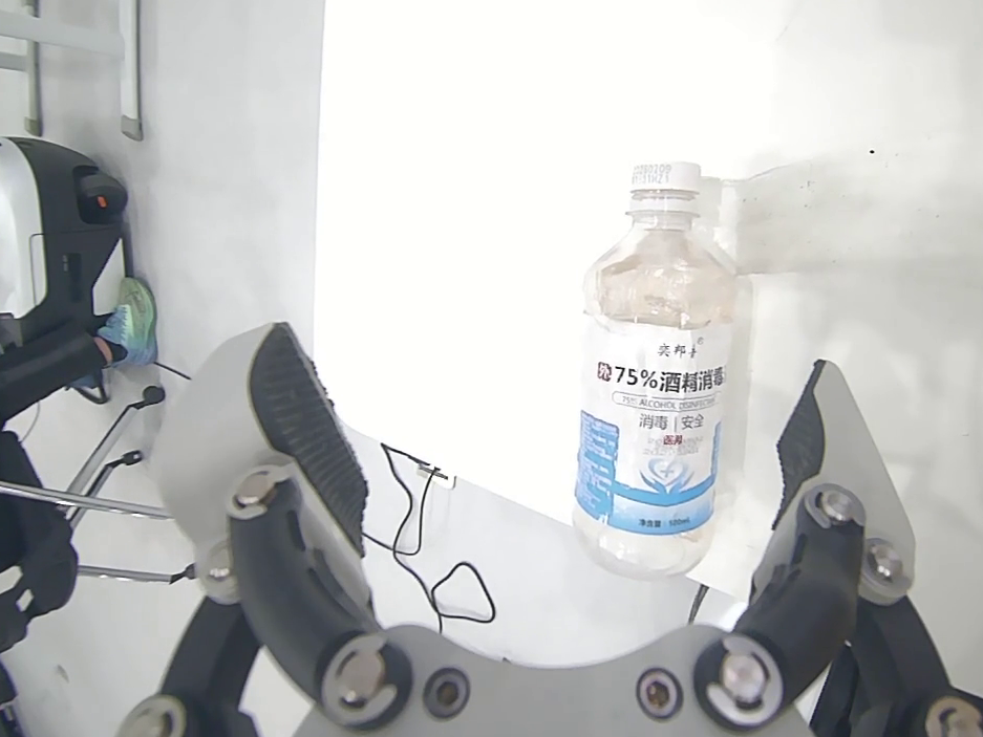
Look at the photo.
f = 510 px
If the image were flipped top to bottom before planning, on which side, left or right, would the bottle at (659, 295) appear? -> right
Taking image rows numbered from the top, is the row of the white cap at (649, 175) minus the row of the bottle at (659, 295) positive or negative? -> negative
